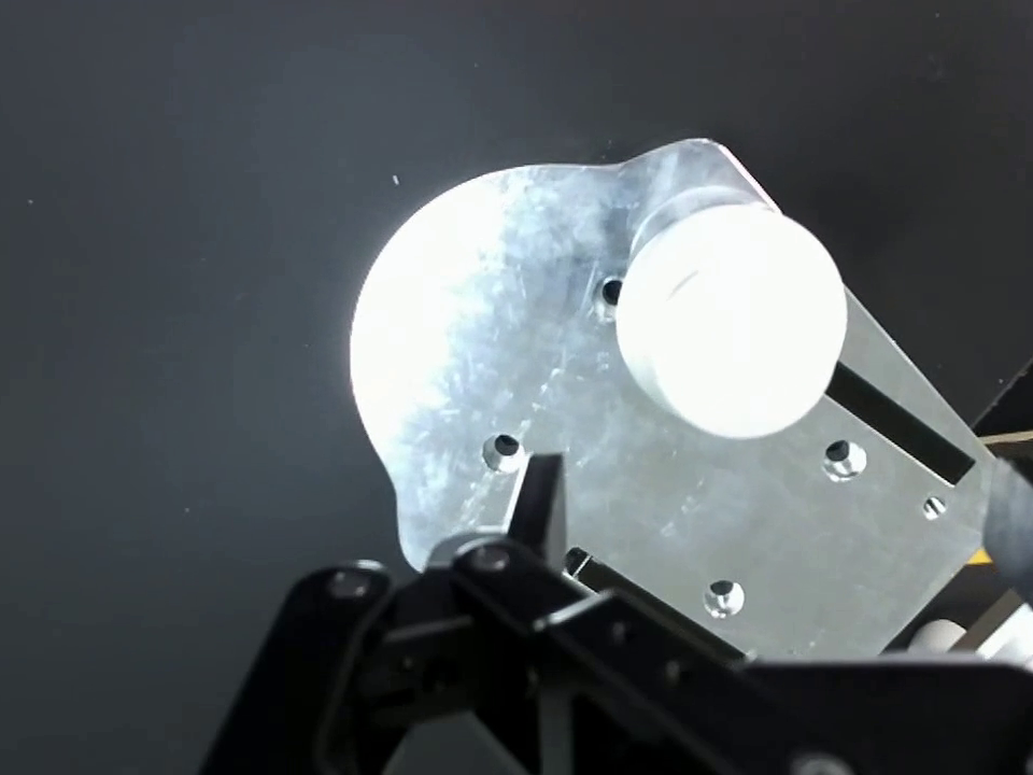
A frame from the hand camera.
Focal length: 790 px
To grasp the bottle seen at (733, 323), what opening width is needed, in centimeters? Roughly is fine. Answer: 5 cm.
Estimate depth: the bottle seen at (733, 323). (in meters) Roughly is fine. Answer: 0.17 m.
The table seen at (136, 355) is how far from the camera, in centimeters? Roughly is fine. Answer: 30 cm.
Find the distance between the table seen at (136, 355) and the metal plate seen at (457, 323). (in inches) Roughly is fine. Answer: 5 in.
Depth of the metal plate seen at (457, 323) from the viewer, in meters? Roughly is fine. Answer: 0.27 m.
